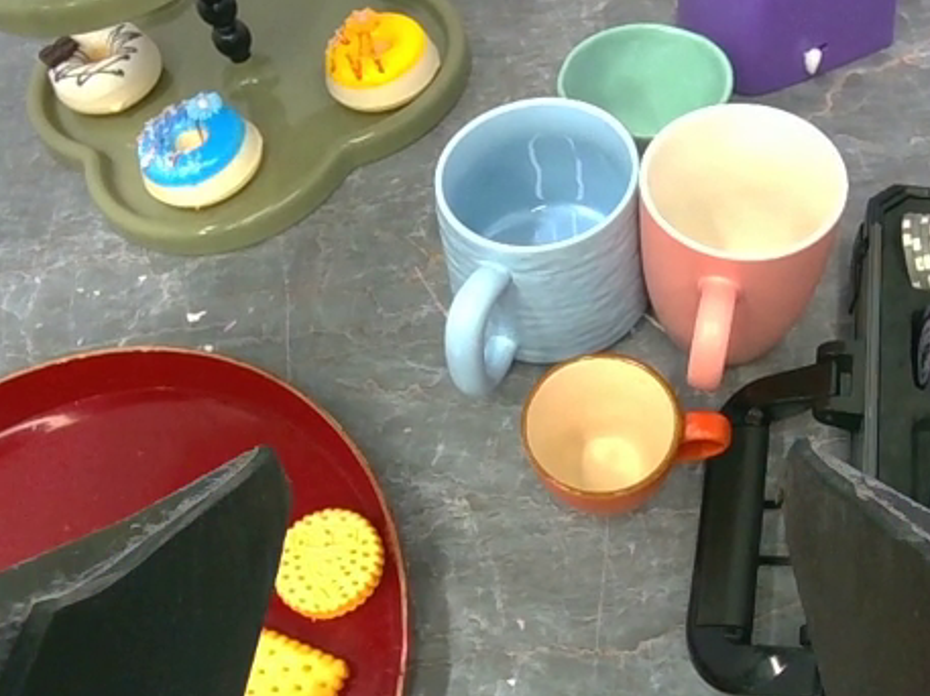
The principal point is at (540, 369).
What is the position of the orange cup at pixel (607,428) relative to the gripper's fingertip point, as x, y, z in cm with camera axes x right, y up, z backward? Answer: (2.9, -0.7, -21.0)
